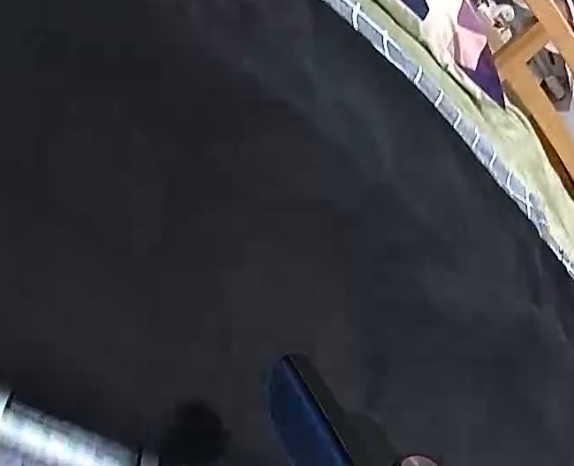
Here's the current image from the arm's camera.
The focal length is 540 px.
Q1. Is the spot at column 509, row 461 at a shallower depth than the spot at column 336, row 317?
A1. nope

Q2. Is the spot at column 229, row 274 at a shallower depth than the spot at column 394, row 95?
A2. yep

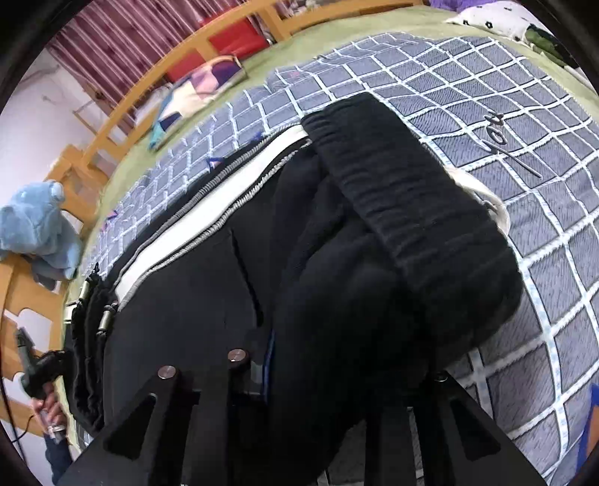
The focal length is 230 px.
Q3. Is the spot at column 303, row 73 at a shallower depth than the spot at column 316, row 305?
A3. nope

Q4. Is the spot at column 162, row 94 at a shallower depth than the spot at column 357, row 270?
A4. nope

